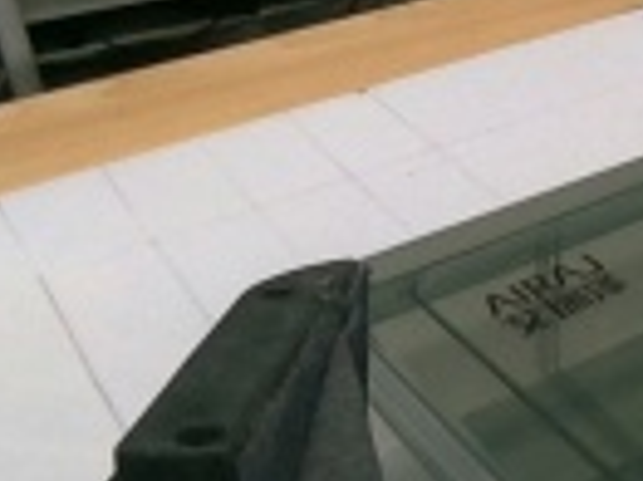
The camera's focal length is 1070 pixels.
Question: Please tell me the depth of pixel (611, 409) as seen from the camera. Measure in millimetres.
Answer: ~229 mm

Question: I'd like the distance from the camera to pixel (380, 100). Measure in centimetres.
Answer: ~36.7 cm

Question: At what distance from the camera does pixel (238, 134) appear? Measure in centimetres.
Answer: ~35.8 cm

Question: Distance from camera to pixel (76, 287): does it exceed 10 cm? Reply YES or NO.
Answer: YES

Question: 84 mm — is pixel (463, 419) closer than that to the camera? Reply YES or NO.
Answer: NO

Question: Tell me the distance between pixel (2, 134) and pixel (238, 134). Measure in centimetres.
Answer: ~10.2 cm

